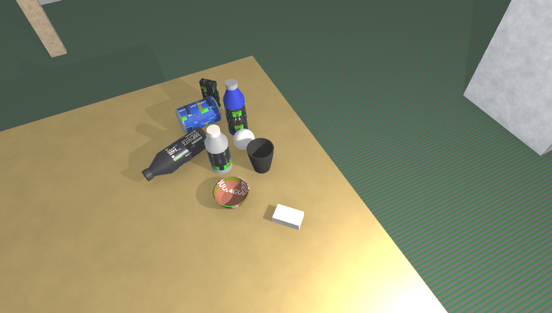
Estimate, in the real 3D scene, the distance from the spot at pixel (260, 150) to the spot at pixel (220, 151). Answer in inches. 4 in
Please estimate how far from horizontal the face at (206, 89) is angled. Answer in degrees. 90 degrees
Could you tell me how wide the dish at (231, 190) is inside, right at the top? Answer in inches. 3 in
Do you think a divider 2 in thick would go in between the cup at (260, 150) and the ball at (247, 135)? no
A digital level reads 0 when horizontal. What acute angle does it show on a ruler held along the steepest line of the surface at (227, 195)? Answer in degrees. 1 degree
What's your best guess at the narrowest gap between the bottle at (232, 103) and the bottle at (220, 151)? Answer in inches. 3 in
